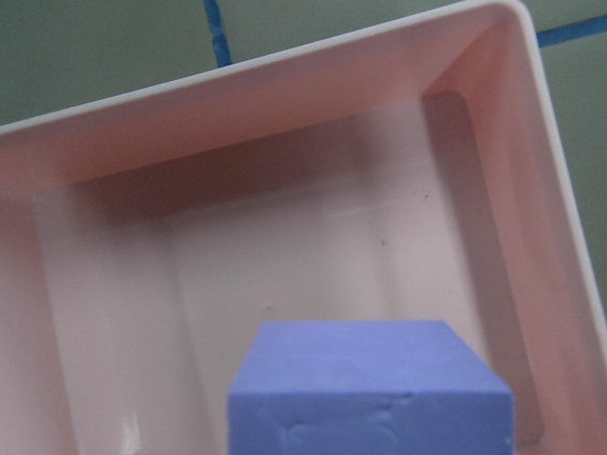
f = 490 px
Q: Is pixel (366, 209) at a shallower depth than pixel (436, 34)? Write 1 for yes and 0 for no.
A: 0
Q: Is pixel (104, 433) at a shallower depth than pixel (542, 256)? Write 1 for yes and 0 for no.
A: 0
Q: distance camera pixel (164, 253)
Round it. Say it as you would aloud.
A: Thirty-three centimetres
